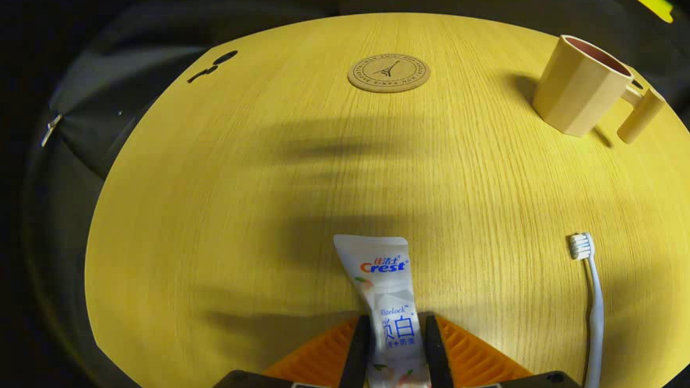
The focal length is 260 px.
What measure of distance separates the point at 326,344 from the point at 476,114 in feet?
0.78

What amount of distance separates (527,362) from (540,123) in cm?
24.6

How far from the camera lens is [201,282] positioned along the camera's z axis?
0.18 meters

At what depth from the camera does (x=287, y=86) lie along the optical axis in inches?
10.71

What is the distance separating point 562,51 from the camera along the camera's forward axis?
0.12 meters

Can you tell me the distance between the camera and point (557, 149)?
169mm

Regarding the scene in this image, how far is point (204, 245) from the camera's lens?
7.54 inches

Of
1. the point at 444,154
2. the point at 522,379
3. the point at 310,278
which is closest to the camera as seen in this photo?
the point at 522,379

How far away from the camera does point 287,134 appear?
0.23m

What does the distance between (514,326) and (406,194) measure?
0.13 metres

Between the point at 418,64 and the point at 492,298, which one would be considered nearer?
the point at 492,298

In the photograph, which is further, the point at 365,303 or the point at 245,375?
the point at 365,303

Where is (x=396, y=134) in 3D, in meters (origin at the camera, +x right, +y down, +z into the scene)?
(0.042, -0.059, 0.207)

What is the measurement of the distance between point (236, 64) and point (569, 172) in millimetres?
483

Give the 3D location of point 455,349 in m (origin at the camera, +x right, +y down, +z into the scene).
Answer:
(0.047, 0.082, 0.087)

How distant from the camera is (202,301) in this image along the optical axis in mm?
168

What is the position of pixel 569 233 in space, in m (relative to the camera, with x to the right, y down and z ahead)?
(0.168, 0.030, 0.132)

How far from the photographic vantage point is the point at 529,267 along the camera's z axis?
0.428ft

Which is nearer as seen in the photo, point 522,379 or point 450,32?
point 522,379

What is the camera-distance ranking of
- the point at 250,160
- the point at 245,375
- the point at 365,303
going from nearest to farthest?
the point at 245,375 < the point at 365,303 < the point at 250,160

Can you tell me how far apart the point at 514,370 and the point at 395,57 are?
35.0cm

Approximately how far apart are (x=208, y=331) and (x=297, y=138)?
0.673 feet

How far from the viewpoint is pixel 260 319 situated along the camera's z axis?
153 mm
